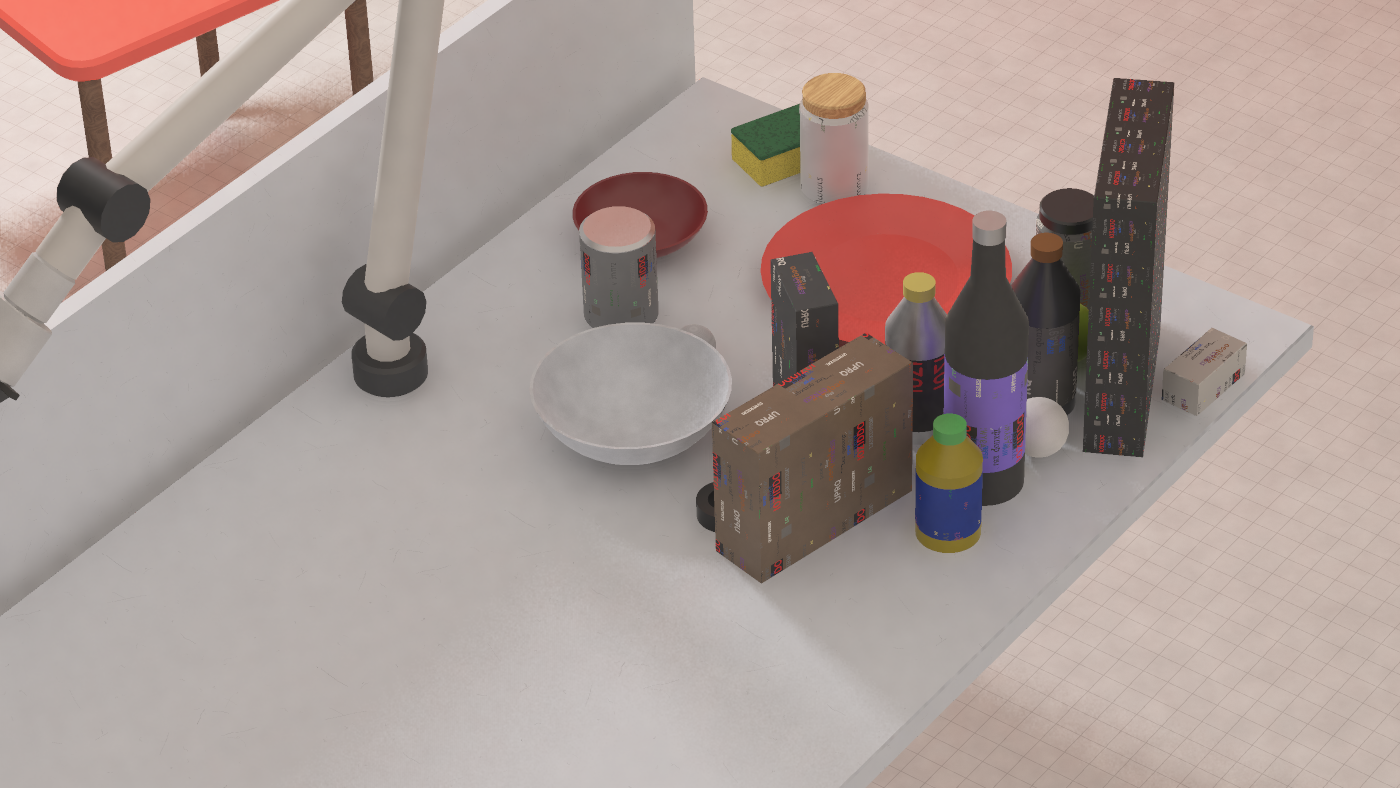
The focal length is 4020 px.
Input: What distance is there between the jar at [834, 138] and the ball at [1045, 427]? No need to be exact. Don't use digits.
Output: Forty-five centimetres.
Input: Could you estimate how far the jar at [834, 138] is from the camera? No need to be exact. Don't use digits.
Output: Four hundred five centimetres.
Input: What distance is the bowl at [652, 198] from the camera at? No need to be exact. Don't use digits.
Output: Four hundred eleven centimetres.
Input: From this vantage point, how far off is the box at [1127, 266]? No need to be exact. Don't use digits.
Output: Three hundred sixty-five centimetres.
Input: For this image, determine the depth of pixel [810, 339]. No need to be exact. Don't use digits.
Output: Three hundred seventy-three centimetres.
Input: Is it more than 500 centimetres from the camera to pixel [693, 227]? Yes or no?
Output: No.
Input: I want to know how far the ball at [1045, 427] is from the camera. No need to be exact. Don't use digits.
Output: Three hundred seventy-five centimetres.
